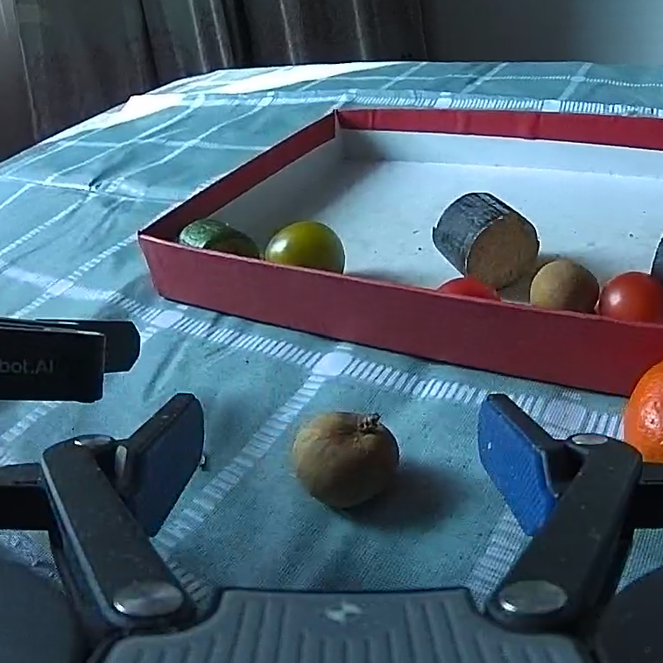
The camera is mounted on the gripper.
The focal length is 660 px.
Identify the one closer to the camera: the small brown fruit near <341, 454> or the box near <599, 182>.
the small brown fruit
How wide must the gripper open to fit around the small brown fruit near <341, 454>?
29 millimeters
